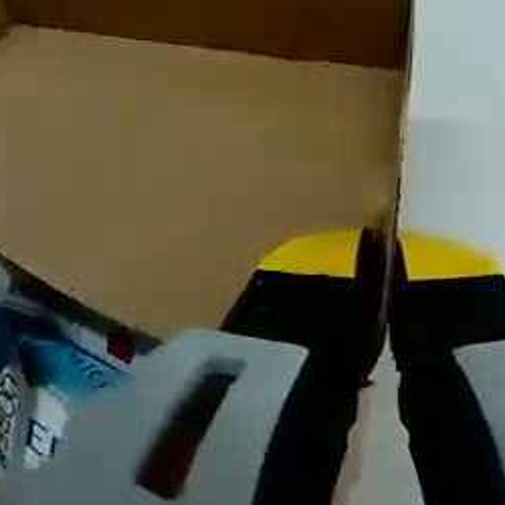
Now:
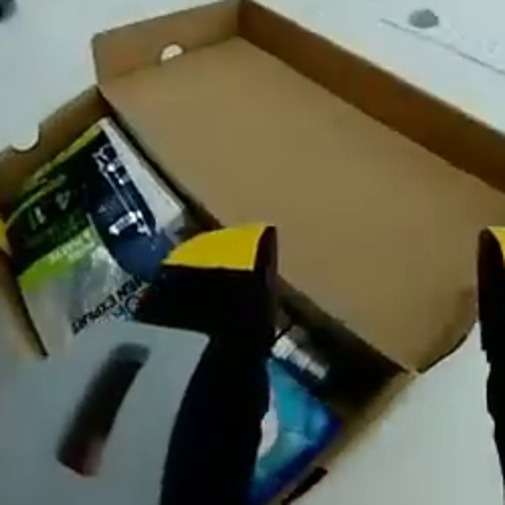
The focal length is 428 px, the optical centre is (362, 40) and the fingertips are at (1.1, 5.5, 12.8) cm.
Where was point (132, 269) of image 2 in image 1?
out of view
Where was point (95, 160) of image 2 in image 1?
out of view
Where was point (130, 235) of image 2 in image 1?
out of view
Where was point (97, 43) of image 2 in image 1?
out of view
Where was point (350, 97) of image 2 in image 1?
[157, 35]
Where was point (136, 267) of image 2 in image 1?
out of view
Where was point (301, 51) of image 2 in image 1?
[85, 7]
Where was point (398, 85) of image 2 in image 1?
out of view
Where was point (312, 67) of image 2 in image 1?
[103, 21]
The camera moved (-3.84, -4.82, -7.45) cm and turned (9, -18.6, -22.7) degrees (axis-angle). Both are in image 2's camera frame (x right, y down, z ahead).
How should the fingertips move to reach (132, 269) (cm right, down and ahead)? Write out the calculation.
Same point in image 1: out of view, so can't triangulate
Depth by eye ≈ 19.6 cm
Right of the camera ≈ -13.4 cm
Down from the camera ≈ 13.4 cm
From the fingertips = (right, down, depth) - fingertips = (-13.4, 13.4, 19.6) - (1.1, 5.5, 12.8) = (-14.5, 7.9, 6.8) cm
Would the fingertips close on that exact spot? no
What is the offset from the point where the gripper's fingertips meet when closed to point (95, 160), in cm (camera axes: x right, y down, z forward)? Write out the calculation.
Same point in image 1: out of view, so can't triangulate
Depth by eye ≈ 25.3 cm
Right of the camera ≈ -19.0 cm
Down from the camera ≈ 8.6 cm
From the fingertips = (right, down, depth) - fingertips = (-19.0, 8.6, 25.3) - (1.1, 5.5, 12.8) = (-20.1, 3.1, 12.5) cm
Would the fingertips close on that exact spot? no
